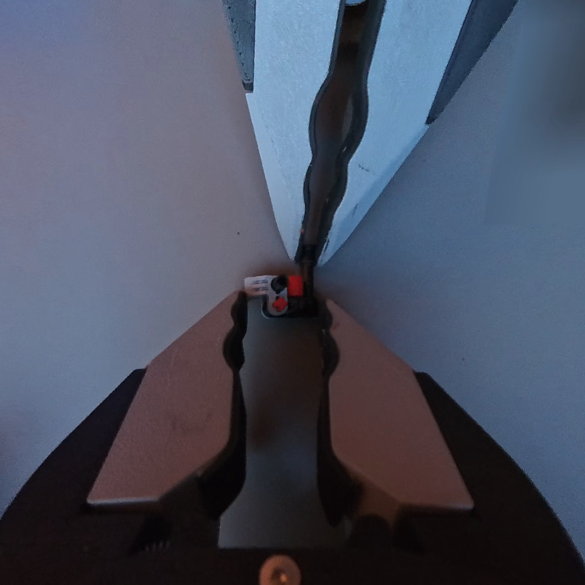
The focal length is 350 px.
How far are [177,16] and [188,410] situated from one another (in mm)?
211

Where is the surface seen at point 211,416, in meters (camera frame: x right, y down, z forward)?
(-0.019, 0.029, 0.077)

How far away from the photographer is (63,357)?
5.52 inches

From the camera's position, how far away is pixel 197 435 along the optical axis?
7.2 cm

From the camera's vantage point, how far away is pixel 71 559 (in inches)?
1.95

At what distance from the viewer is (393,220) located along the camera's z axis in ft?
0.566

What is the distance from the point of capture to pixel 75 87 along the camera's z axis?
0.596 ft

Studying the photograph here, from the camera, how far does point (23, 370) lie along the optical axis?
0.450 ft

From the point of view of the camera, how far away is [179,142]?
17.7 cm

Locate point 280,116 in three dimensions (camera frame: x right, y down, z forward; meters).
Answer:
(-0.005, -0.057, 0.126)

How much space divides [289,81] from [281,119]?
1.1 cm

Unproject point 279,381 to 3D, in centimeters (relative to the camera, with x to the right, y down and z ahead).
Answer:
(-0.6, 3.9, 14.4)

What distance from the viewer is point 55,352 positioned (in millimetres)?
141

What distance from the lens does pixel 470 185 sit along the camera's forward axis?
18.2 cm
